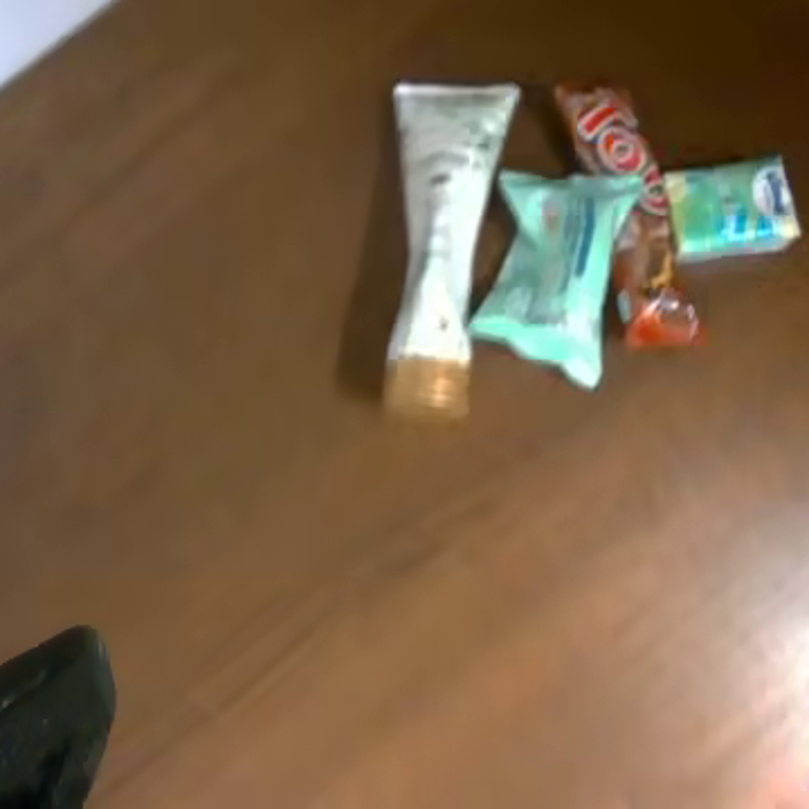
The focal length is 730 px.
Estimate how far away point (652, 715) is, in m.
0.419
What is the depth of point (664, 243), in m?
0.433
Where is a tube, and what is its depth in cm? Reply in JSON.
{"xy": [452, 120], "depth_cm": 44.5}
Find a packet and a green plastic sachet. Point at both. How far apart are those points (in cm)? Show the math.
Packet: pixel (657, 313), depth ≈ 43.2 cm
Green plastic sachet: pixel (542, 311), depth ≈ 41.7 cm
Offset across the image ≈ 7.0 cm
Depth offset = 43.2 - 41.7 = 1.5 cm
Straight-line distance = sqrt(offset across the image^2 + depth offset^2) = sqrt(7.0^2 + 1.5^2) = 7.2 cm
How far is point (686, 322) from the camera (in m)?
0.439
